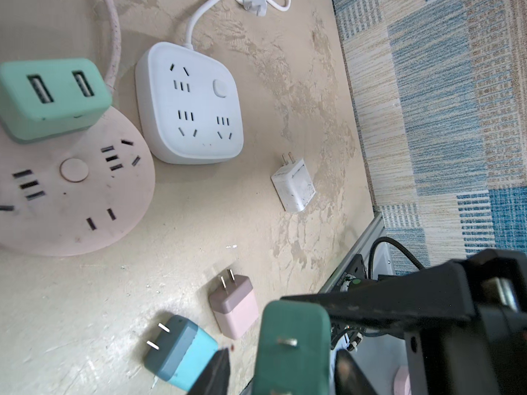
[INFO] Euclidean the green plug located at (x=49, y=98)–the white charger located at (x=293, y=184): 26 centimetres
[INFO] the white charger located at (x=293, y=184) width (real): 5 centimetres
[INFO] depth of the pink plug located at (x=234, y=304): 25 centimetres
